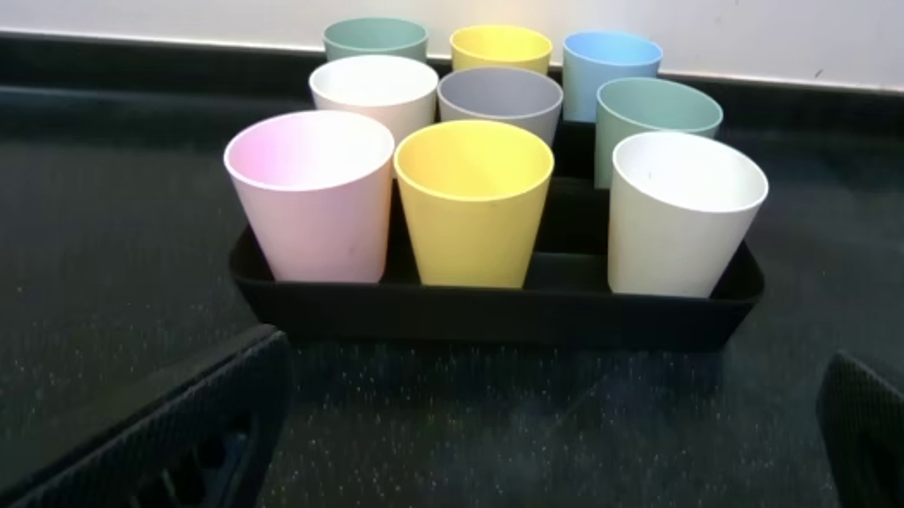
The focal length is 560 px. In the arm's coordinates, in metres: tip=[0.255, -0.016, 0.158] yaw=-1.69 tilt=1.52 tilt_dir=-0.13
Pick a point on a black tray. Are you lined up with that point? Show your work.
Black tray: at (507, 312)
Spot straight below the gripper: below the image
Gap right in the image ≈ -0.009 m
Gap up in the image ≈ 0.137 m
Image right, in the arm's axes = (cos(yaw), sin(yaw)) = (cos(-1.69), sin(-1.69)) = (-0.119, -0.993)
Image up, in the arm's axes = (-sin(yaw), cos(yaw)) = (0.993, -0.119)
Move = gap right * image right + gap up * image up = -0.009 * (-0.119, -0.993) + 0.137 * (0.993, -0.119) = (0.137, -0.007) m
New position = tip + move = (0.255, -0.016) + (0.137, -0.007) = (0.392, -0.023) m
Length of the move = sqrt(0.137^2 + (-0.007)^2) = 0.137 m
Lined up (within 0.02 m)? 0.137 >= 0.02, so no
